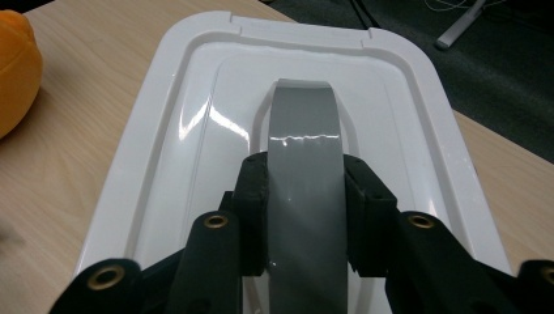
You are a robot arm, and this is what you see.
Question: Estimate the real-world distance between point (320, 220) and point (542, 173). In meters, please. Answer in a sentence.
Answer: A straight line from point (320, 220) to point (542, 173) would be 0.366 m long.

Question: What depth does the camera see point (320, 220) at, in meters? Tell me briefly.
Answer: The camera depth at point (320, 220) is 0.089 m.

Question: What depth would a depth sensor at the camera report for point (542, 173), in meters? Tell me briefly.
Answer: By my estimate, point (542, 173) is 0.317 m from the camera.

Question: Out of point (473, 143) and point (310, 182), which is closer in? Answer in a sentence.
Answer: Between point (473, 143) and point (310, 182), the one that comes first in depth is point (310, 182).

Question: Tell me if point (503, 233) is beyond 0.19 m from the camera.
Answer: yes

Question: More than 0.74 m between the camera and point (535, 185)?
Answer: no

